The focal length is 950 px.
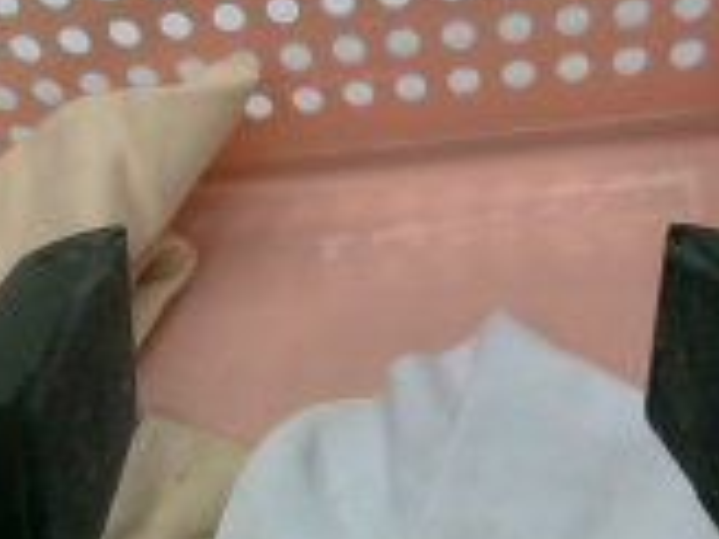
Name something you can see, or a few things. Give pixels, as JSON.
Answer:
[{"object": "beige sock", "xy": [24, 225]}]

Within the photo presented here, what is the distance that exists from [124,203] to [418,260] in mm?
79

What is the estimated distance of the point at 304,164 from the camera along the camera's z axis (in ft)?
0.94

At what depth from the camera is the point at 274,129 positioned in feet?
0.92

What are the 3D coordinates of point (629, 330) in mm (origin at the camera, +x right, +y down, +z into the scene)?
(65, 15, 234)

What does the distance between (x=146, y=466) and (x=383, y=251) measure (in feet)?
0.28

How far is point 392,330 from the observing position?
0.807 ft

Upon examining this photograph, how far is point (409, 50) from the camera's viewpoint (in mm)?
260

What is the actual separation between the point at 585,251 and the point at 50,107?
159mm

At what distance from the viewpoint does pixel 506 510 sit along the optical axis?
199 mm

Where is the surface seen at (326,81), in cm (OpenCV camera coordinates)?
(-1.0, -5.3, 26.8)

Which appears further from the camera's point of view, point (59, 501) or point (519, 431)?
point (519, 431)

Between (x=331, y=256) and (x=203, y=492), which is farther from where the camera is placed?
(x=331, y=256)

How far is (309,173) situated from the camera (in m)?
0.28

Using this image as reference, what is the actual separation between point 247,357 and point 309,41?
0.09m

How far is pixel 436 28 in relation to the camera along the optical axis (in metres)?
0.26

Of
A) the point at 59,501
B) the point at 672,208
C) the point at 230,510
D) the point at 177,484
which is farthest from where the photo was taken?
the point at 672,208

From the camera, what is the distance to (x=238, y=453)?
0.760 ft
